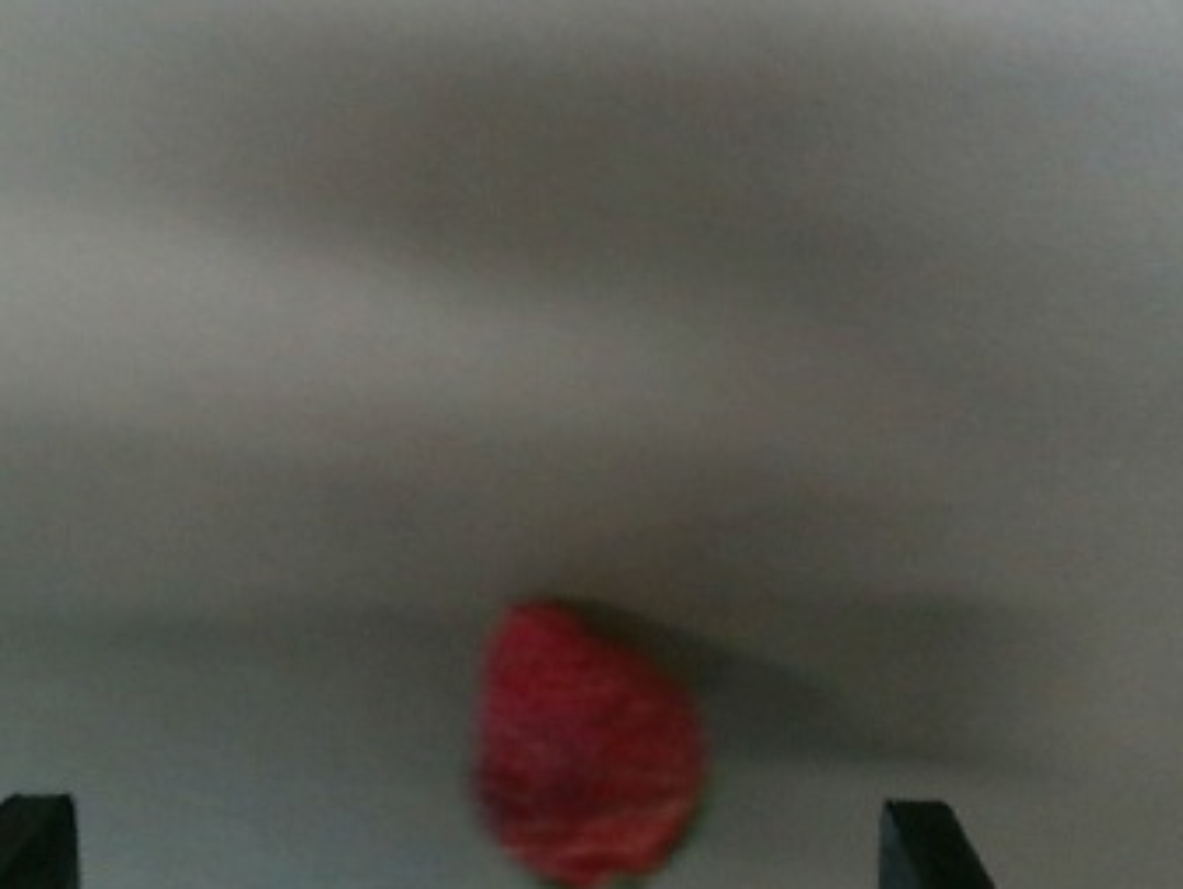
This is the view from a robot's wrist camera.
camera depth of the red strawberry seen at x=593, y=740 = 18cm
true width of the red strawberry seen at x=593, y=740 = 3cm
